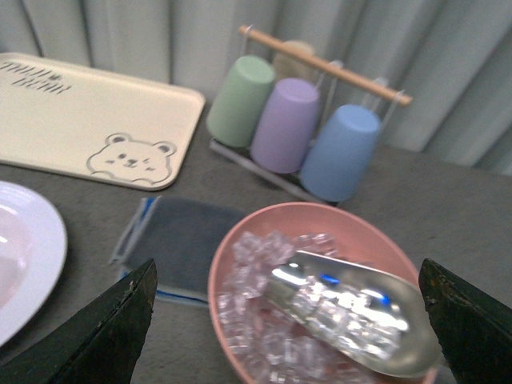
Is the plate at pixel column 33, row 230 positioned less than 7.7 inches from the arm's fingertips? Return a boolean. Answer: False
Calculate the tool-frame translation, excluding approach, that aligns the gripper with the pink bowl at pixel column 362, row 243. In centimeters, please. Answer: Right by 10.4 centimeters; down by 14.4 centimeters.
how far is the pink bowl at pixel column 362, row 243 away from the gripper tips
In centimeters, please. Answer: 26.2 centimeters.
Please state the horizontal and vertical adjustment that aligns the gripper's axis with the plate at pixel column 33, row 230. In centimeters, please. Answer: Left by 24.8 centimeters; down by 13.1 centimeters.
